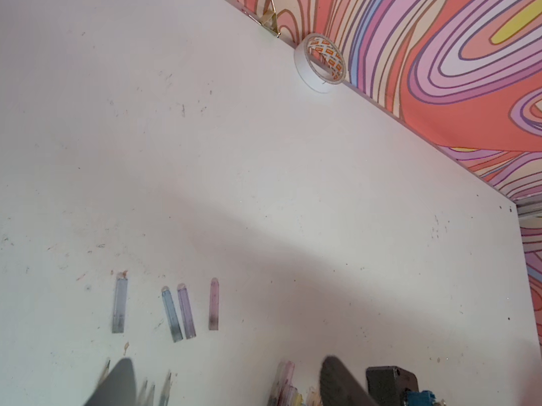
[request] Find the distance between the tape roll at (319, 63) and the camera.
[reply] 55.5 centimeters
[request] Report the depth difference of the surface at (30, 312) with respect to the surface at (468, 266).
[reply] -40.7 centimeters
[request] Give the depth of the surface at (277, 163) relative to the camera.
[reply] 47.1 centimeters
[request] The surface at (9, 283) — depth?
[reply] 26.0 centimeters
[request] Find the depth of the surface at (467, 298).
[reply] 64.2 centimeters
